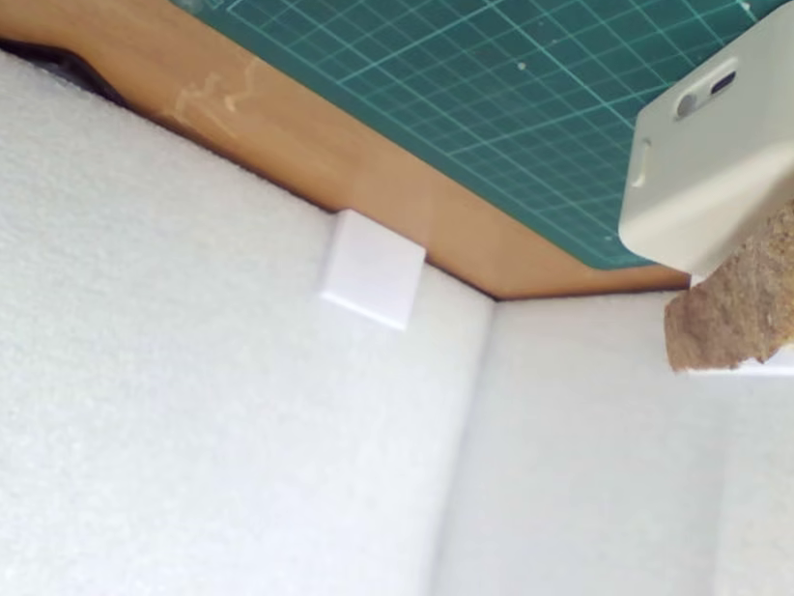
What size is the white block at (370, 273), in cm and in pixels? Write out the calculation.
True size ≈ 6.3 cm
Edge pixels: (358, 311), (386, 228)
Size in pixels = sqrt((386 - 358)^2 + (311 - 228)^2) = 88 px
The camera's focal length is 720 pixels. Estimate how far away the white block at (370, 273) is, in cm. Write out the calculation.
Depth = focal length * true size / size in pixels = 720 * 6.3 / 88 = 51.5 cm
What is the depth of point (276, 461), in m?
0.458
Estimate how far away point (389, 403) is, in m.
0.517
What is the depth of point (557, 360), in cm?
52.7
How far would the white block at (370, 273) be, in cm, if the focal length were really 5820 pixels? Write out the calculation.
Depth = focal length * true size / size in pixels = 5820 * 6.3 / 88 = 416.7 cm
